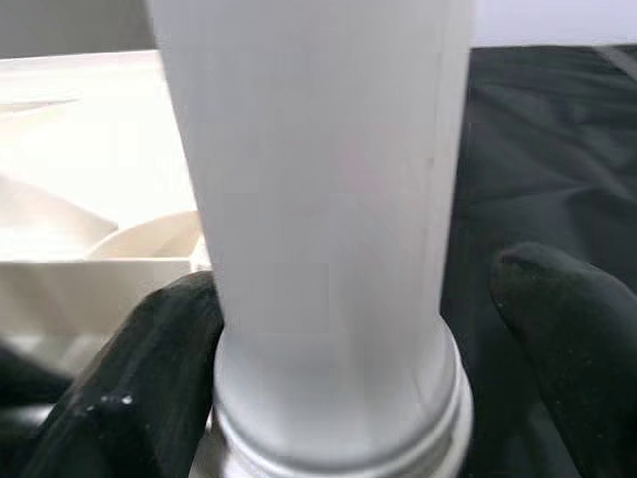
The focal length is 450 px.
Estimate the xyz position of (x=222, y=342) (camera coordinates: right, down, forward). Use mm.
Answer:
(-16, 17, 73)

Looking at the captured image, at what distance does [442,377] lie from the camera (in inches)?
2.71

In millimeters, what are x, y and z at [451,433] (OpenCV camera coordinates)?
(22, 32, 72)

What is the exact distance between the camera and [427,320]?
6.2 centimetres

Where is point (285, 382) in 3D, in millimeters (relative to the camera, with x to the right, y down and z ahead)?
(-5, 21, 65)

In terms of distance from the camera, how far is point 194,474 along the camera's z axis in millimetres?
75

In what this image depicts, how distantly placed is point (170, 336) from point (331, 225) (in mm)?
33

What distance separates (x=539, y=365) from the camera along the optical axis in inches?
2.90

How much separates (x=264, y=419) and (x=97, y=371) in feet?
0.083

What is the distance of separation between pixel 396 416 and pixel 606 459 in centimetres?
3.0

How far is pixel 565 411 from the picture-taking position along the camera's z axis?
2.64 inches

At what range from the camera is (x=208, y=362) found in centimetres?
7.3

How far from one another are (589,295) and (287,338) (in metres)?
0.050

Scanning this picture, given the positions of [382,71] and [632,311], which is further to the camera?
[632,311]

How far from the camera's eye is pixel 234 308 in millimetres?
63

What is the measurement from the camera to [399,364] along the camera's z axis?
6.2 cm

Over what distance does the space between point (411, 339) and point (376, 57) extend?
37 mm

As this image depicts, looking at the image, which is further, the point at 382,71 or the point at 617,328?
the point at 617,328

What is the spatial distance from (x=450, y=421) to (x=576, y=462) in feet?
0.065

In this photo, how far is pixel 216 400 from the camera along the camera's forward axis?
74mm
